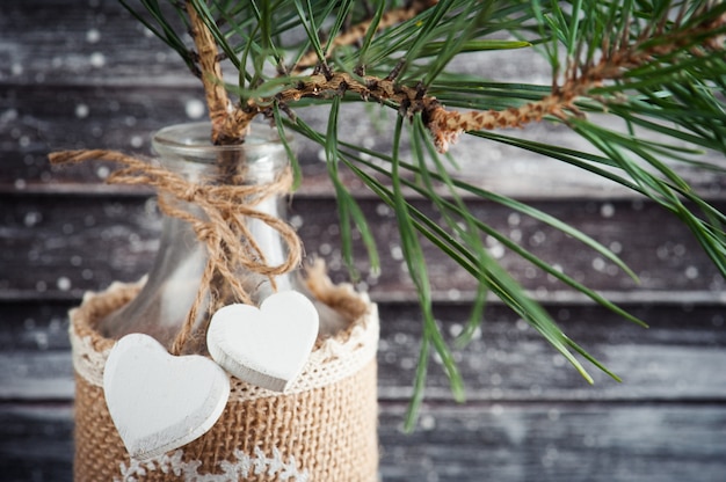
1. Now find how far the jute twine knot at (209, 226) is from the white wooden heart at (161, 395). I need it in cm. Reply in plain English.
That's roughly 5.7 cm.
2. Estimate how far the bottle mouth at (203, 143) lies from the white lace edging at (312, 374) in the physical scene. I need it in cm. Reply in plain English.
Roughly 9.0 cm in a straight line.
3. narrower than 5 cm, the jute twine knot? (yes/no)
No
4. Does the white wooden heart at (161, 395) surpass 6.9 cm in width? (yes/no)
No
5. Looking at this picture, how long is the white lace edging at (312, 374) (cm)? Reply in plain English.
9.9 cm, roughly.
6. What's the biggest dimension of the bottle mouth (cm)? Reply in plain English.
Maybe 4.8 cm.
